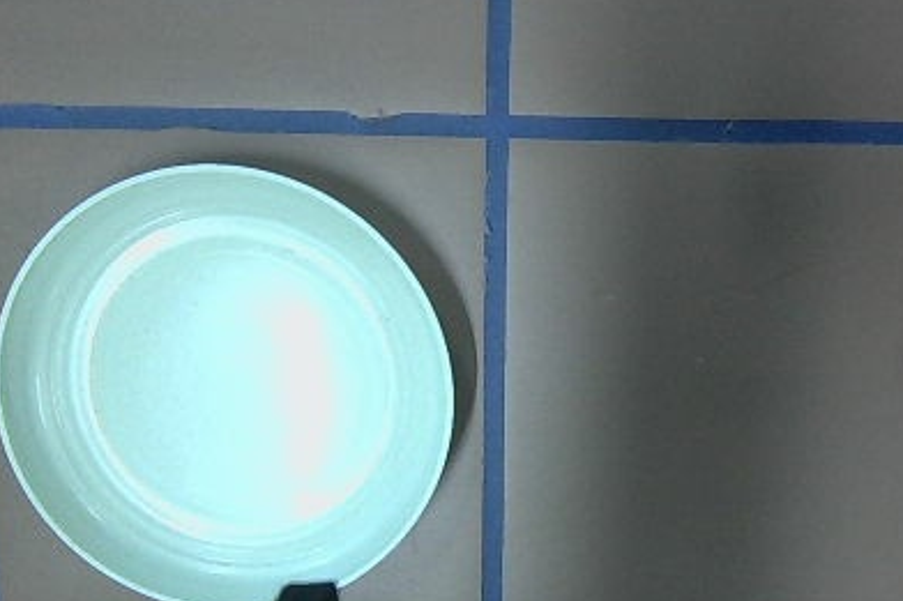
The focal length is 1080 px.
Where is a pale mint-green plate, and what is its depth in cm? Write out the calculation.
Pixel: (226, 388)
Opposite edges: (8, 452), (437, 318)
Apparent span = √((437 − 8)² + (452 − 318)²) = 449 px
Real span ≈ 19.9 cm
Depth = focal length × real span ÷ apparent span = 1080 × 19.9 ÷ 449 = 47.9 cm
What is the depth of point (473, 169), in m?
0.468
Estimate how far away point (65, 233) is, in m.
0.457
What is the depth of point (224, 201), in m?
0.462
